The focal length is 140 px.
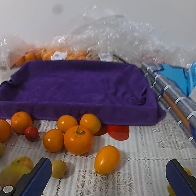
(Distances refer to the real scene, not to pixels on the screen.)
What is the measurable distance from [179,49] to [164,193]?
537 mm

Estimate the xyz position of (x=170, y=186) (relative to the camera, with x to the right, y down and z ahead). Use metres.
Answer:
(0.101, 0.122, 0.154)

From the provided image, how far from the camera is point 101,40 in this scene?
0.481m

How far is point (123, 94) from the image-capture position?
12.70 inches

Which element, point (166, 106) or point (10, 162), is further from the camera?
point (166, 106)

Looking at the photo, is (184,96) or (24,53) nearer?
(184,96)

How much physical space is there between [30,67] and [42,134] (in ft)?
0.820

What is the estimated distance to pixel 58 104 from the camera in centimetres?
23.4

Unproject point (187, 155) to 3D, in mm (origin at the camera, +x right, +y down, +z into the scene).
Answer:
(156, 95, 199)

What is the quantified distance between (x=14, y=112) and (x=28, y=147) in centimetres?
8.1

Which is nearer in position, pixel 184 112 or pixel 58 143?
pixel 58 143

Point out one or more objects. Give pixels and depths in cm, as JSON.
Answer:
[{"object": "oval yellow fruit", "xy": [107, 159], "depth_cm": 16.8}, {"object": "purple-draped tray", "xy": [72, 87], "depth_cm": 34.3}]

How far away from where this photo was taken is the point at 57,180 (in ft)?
0.531

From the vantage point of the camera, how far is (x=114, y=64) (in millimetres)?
404

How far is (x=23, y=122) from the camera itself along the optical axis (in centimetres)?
21.5

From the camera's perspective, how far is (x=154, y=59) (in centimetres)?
45.1

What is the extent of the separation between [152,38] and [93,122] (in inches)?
16.25

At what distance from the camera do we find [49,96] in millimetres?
309
